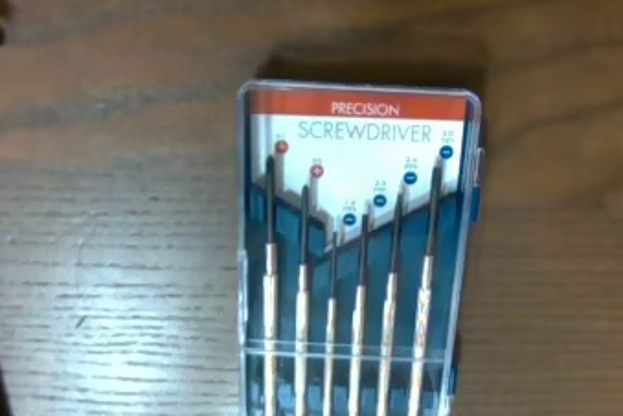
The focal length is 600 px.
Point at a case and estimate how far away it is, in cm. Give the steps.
Location: (359, 155)
Edge pixels: (239, 272), (461, 279)
Span in pixels = sqrt((461 - 239)**2 + (279 - 272)**2) = 222 px
Physical span ~ 7.2 cm
Depth = focal length * physical span / span in pixels = 600 * 7.2 / 222 = 19.5 cm
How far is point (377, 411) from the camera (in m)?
0.21
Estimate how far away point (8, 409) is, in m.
0.22
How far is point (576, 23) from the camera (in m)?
0.17
